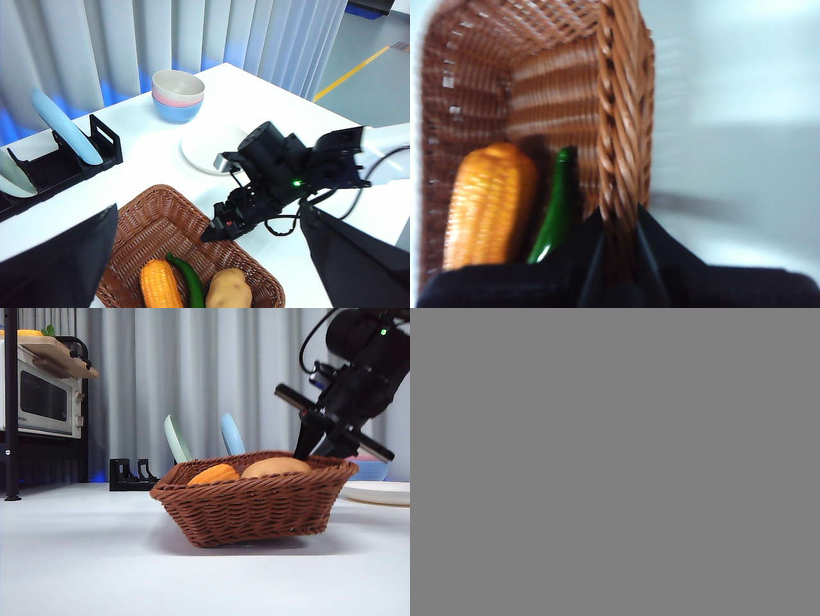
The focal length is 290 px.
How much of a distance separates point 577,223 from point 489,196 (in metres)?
0.063

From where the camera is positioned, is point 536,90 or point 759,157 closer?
point 759,157

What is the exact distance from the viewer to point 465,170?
8.02 inches

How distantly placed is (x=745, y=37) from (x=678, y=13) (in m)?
0.053

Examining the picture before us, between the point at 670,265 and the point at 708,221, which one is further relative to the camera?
the point at 708,221

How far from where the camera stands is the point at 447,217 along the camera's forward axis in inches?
8.85

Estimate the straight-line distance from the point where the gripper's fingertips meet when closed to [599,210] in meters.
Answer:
0.015

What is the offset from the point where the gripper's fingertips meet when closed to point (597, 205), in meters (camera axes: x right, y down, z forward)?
(-0.016, 0.010, 0.062)

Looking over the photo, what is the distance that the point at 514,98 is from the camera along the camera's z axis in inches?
9.89

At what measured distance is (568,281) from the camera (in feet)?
0.208

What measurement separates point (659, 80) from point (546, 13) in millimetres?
90

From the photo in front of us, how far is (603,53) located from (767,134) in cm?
11.7

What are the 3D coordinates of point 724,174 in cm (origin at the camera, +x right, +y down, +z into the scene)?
(6.7, 1.4, 18.5)

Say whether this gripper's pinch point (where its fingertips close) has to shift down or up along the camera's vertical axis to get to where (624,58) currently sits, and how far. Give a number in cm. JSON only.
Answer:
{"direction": "up", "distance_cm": 6.1}

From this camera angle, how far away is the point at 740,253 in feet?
0.580

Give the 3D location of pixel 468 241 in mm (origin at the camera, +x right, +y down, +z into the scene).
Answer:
(-103, 60, 197)

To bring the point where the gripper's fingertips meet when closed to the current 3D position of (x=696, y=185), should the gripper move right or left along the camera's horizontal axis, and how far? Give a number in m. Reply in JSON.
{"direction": "right", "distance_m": 0.051}

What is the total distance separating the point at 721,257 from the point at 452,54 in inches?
9.68

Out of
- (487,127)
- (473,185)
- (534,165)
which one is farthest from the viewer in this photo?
(487,127)

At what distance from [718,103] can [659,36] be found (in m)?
0.070

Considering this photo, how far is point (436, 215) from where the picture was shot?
21.9 cm

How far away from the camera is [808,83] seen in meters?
0.166

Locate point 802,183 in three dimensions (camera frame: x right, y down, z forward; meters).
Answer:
(0.103, 0.017, 0.163)

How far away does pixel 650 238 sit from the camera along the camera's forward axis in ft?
0.317

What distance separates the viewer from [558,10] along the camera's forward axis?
19.3 cm

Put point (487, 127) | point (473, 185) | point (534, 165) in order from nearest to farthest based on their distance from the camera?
point (473, 185)
point (534, 165)
point (487, 127)

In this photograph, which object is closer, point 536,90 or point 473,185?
point 473,185
